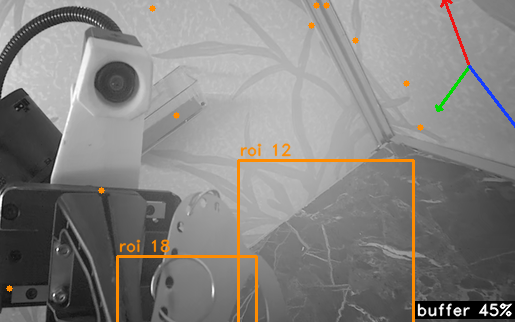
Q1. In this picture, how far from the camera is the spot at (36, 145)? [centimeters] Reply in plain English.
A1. The camera is separated from the spot at (36, 145) by 20.2 cm.

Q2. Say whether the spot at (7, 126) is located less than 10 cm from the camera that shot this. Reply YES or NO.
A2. NO

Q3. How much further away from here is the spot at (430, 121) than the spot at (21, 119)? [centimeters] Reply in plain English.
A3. The camera's distance to the spot at (430, 121) is greater than its distance to the spot at (21, 119) by 55.4 cm.

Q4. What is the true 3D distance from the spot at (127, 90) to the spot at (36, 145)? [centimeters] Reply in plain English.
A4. In the real scene, the spot at (127, 90) and the spot at (36, 145) are separated by 10.2 cm, point to point.

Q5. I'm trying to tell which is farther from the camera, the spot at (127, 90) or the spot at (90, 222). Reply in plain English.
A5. Of the spot at (127, 90) and the spot at (90, 222), the one with the larger depth is the spot at (127, 90).

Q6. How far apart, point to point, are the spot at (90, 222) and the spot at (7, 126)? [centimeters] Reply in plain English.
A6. The estimated distance from the spot at (7, 126) to the spot at (90, 222) is 12.1 cm.

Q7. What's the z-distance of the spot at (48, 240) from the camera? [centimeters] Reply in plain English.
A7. The image puts the spot at (48, 240) at a depth of 15.2 cm.

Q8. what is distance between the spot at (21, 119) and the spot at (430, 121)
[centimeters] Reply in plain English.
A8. The vector from the spot at (21, 119) to the spot at (430, 121) has a length of 73.4 cm.

